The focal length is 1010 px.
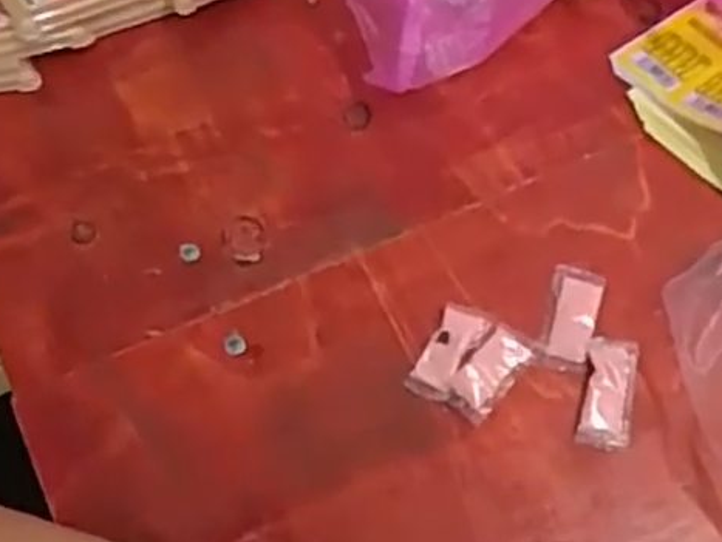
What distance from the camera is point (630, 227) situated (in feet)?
1.732

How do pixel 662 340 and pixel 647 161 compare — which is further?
pixel 647 161

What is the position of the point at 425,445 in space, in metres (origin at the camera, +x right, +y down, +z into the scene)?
(0.031, 0.083, 0.469)

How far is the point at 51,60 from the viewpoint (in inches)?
22.85

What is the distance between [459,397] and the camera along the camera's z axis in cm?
47.7

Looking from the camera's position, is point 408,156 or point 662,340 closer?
point 662,340

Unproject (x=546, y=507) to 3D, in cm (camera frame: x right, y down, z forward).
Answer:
(8.6, 10.9, 45.6)

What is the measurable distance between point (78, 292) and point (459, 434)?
20.5 centimetres

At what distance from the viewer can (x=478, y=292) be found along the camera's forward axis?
50.6cm

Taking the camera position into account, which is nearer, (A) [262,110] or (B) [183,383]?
(B) [183,383]

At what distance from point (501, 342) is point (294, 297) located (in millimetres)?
106

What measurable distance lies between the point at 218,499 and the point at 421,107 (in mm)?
237

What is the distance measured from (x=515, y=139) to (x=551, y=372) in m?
0.141

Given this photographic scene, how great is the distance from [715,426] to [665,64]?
21.5 centimetres

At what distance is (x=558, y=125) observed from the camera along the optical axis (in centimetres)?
56.1

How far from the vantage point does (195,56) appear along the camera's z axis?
58.7cm

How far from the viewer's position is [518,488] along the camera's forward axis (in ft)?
1.508

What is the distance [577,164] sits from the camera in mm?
549

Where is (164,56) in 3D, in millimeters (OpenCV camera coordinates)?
(-111, -120, 586)

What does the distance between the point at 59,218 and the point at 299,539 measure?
0.210m

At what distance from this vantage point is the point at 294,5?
606mm
